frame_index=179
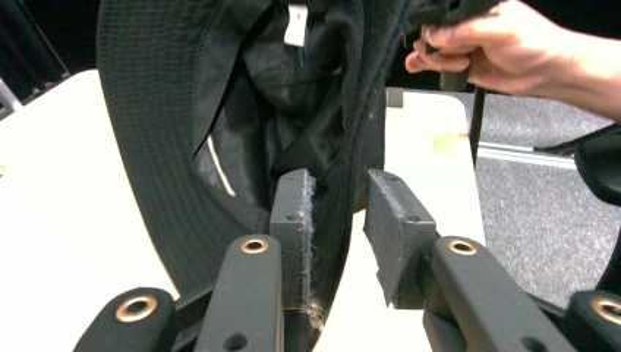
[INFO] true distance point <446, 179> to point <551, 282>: 83.3 cm
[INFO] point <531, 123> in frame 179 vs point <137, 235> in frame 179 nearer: point <137, 235> in frame 179
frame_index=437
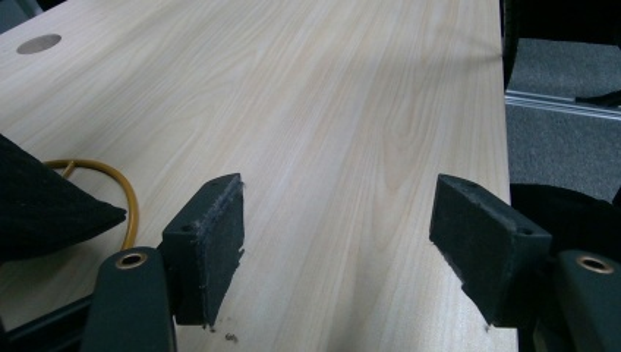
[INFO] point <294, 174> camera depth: 21.9 cm
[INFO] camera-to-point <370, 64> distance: 29.9 cm
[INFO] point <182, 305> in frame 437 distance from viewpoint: 7.4 cm
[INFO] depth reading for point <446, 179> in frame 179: 30.9 cm
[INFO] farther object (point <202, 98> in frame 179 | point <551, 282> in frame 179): point <551, 282> in frame 179
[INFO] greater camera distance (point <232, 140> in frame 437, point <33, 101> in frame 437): point <33, 101> in frame 437
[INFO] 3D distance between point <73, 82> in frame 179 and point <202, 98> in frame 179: 47.1 cm
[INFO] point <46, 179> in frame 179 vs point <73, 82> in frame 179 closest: point <46, 179> in frame 179
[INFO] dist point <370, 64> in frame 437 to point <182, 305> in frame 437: 27.6 cm
